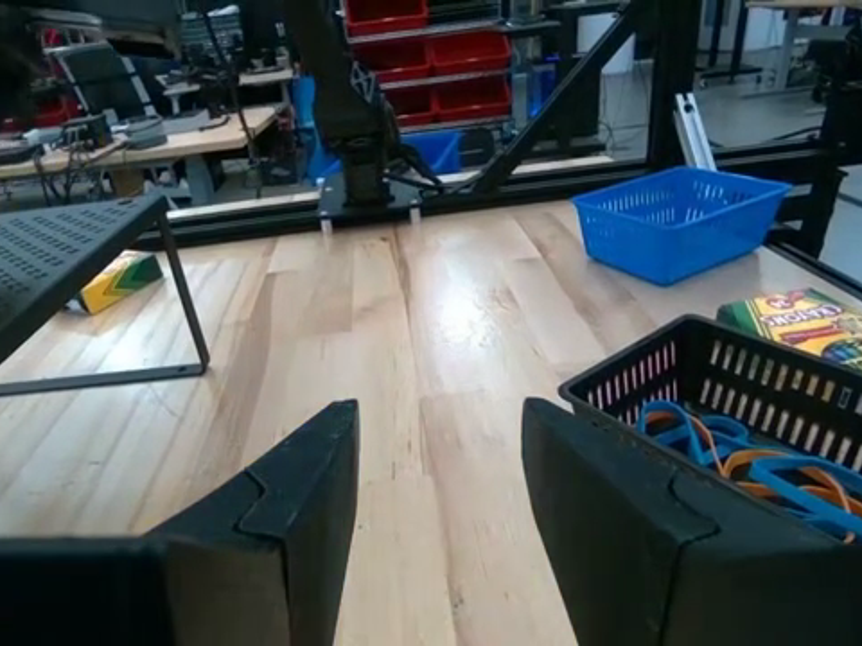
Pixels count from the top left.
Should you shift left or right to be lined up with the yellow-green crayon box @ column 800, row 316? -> right
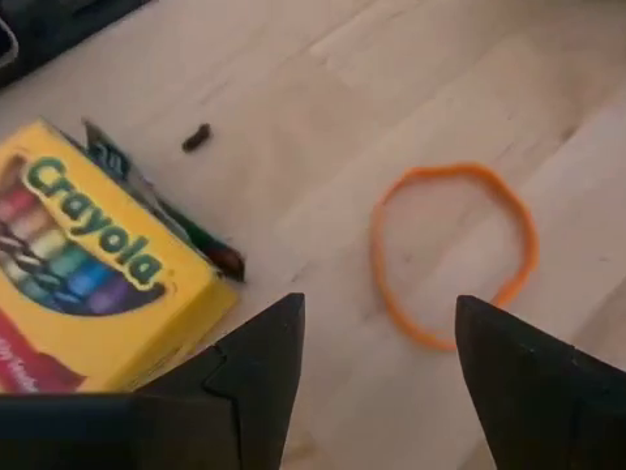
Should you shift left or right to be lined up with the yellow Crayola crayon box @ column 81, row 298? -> left
